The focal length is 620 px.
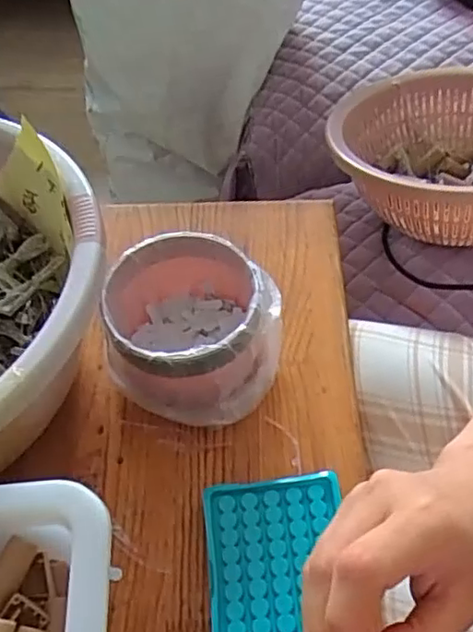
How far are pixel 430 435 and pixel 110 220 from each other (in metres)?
0.35

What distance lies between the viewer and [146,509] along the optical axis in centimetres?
44.9

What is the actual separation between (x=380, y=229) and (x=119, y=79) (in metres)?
0.48

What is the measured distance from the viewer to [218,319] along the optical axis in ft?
1.71

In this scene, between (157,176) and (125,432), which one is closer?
(125,432)

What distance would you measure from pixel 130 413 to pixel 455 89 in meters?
0.56

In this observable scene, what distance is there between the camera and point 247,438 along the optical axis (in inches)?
18.63

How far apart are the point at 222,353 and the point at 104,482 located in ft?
0.44

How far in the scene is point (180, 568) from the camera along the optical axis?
42.5 cm

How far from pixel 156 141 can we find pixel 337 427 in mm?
727

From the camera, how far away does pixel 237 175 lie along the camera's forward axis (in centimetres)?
84.3

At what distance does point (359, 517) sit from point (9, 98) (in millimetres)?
1602

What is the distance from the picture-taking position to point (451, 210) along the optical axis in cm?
56.5

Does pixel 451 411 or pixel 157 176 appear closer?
pixel 451 411

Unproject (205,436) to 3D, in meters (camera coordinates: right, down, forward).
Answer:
(-0.023, 0.092, 0.477)

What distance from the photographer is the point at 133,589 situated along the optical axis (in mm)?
418

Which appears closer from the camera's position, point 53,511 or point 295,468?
point 53,511

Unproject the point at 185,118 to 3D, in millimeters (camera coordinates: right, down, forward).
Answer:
(-75, -298, 951)

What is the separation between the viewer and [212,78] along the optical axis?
35.30 inches

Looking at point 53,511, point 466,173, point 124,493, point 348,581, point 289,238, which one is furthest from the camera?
point 466,173

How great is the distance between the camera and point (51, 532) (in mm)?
341

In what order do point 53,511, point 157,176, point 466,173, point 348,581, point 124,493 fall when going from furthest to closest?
point 157,176
point 466,173
point 124,493
point 53,511
point 348,581

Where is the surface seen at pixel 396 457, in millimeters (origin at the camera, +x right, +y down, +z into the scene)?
(131, 115, 498)
